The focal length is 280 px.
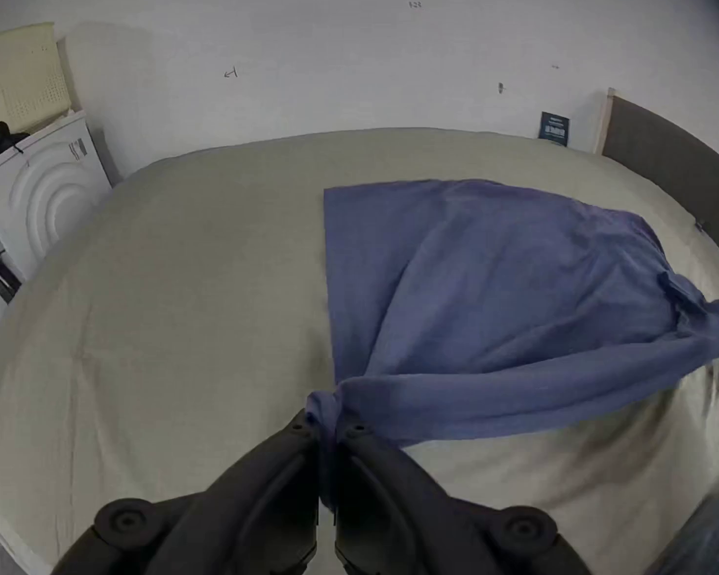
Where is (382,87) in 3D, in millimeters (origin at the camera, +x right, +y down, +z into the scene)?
(95, -691, 807)

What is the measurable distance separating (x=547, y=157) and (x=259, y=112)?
0.965 metres

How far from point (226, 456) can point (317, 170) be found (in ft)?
1.721

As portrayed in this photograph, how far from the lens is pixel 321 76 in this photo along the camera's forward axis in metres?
0.763

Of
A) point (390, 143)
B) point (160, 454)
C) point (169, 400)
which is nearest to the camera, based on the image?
point (160, 454)

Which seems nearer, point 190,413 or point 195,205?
point 190,413

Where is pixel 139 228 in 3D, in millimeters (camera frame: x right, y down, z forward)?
(-421, -119, 417)

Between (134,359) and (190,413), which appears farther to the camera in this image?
(134,359)

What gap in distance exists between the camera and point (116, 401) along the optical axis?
0.183 metres

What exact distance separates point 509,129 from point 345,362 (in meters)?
1.169

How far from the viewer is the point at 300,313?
0.261m

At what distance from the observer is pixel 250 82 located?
0.740 meters

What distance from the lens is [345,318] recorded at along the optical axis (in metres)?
0.249

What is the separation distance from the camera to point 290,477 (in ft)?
0.209

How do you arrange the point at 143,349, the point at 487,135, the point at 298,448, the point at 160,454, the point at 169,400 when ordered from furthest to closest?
the point at 487,135 > the point at 143,349 > the point at 169,400 > the point at 160,454 > the point at 298,448

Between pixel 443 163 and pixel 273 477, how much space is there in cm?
63.6

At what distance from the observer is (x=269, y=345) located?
0.773ft

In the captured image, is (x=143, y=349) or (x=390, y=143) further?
(x=390, y=143)

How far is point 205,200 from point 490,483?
59.0 cm

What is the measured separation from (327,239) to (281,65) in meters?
0.818

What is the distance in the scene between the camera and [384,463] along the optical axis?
0.068 m

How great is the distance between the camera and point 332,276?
0.286 metres

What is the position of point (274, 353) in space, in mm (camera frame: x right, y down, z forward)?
(-74, 58, 230)
